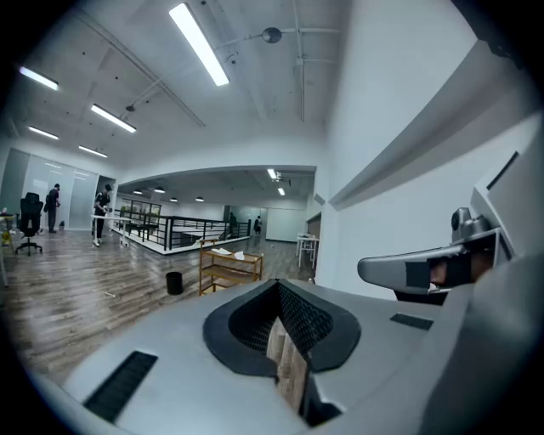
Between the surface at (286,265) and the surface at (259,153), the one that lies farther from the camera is the surface at (286,265).
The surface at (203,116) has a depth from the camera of 2.4 metres.
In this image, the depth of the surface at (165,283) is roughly 1.5 metres.
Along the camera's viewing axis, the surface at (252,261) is 1.2 metres out.
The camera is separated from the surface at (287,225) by 6.6 metres.
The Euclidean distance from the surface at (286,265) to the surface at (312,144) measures 2.9 metres.
